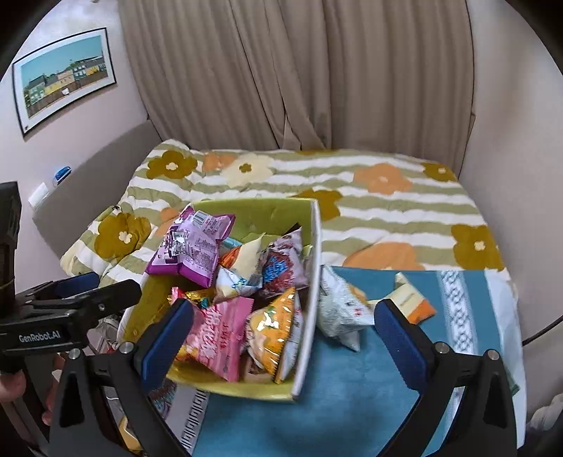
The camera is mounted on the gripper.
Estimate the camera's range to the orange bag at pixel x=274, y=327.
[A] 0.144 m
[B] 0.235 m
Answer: [B]
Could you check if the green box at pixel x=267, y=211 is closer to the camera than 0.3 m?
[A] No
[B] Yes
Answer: [A]
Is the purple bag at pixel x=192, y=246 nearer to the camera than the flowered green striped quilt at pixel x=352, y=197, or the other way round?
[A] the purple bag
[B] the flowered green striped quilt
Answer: [A]
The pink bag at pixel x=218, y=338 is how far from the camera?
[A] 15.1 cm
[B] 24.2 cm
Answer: [B]
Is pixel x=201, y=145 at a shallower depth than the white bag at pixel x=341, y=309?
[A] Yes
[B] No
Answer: [B]
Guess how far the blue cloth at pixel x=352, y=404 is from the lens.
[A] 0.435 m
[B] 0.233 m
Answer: [B]
